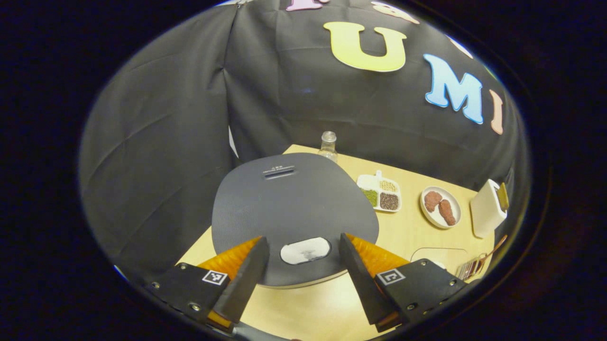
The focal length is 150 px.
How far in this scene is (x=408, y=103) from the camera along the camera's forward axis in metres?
0.439

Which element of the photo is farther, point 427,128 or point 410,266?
point 427,128

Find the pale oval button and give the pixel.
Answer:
(305, 250)

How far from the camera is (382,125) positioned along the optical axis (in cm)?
54.3

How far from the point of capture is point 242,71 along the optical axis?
517 mm

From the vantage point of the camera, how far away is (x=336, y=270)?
0.132 meters

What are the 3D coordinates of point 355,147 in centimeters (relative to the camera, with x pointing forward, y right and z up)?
(64.6, 22.6, 14.0)

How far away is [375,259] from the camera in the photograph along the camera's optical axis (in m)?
0.092

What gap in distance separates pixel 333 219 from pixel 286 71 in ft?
2.204

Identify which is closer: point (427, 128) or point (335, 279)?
point (335, 279)

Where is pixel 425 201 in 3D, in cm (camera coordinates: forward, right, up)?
(41.7, 43.9, -11.3)

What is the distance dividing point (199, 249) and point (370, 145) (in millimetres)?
772

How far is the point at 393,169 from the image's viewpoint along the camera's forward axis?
594 millimetres

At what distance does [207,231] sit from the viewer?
34.7 centimetres

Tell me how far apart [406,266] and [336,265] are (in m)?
0.089

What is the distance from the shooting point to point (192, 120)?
50.6cm

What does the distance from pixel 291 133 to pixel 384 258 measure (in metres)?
0.702

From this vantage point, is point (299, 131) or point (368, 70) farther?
point (299, 131)
